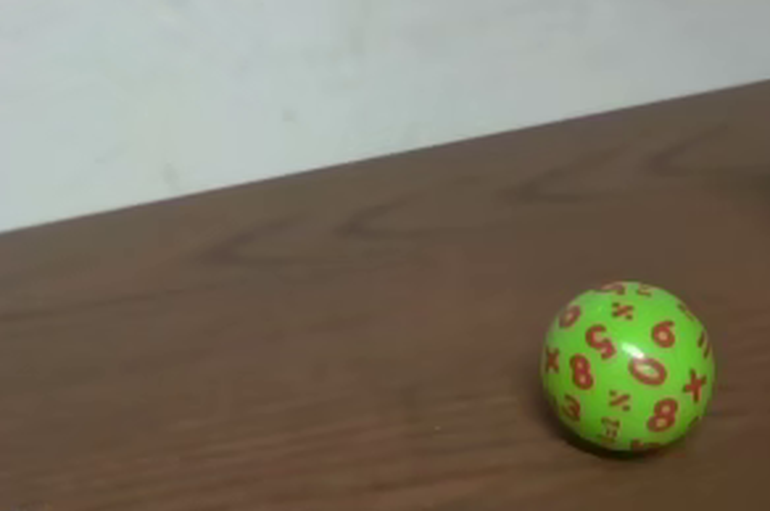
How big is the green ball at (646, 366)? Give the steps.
Real span ≈ 6.3 cm
Opposite edges: (541, 366), (713, 366)
Apparent span = 713 - 541 = 172 px
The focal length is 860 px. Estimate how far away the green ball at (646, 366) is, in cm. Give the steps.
Distance = focal length * real span / apparent span = 860 * 6.3 / 172 = 31.5 cm
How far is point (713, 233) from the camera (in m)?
0.479
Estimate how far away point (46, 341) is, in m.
0.468
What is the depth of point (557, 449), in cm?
35.1
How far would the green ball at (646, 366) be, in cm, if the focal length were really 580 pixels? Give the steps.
Distance = focal length * real span / apparent span = 580 * 6.3 / 172 = 21.2 cm
